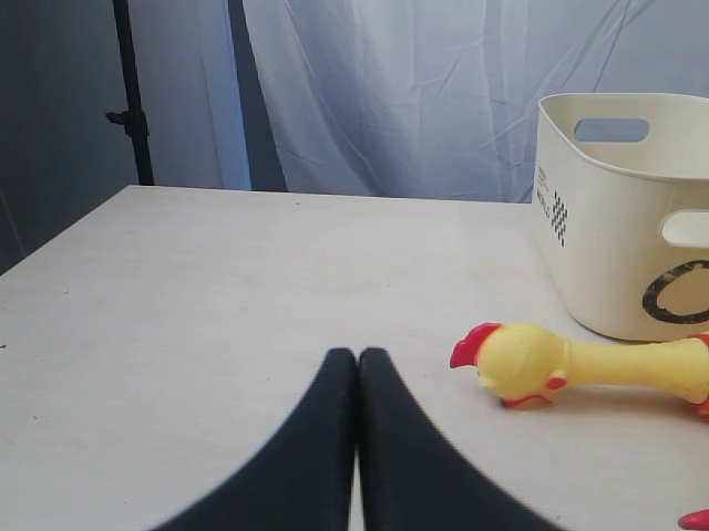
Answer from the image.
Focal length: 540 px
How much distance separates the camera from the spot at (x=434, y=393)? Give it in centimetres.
Estimated at 39 centimetres.
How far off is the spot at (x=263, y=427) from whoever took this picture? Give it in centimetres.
37 centimetres.
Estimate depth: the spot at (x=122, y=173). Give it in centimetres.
Somewhere near 106 centimetres.
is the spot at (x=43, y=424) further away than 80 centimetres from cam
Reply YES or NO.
NO
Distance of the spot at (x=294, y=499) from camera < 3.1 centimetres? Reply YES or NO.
NO
